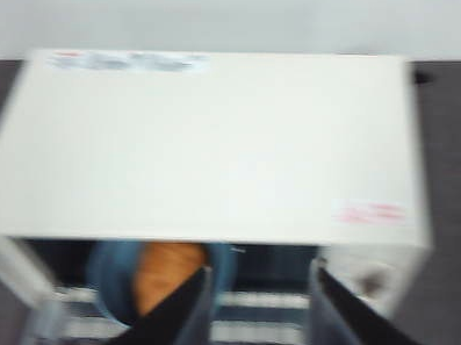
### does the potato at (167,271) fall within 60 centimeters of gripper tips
yep

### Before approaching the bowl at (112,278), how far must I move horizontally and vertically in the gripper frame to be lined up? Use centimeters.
13.8 centimeters left, 18.3 centimeters down

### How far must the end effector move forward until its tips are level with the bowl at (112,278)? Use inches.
11.5 inches

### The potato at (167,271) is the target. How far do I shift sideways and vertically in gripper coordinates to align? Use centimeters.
8.3 centimeters left, 16.3 centimeters down

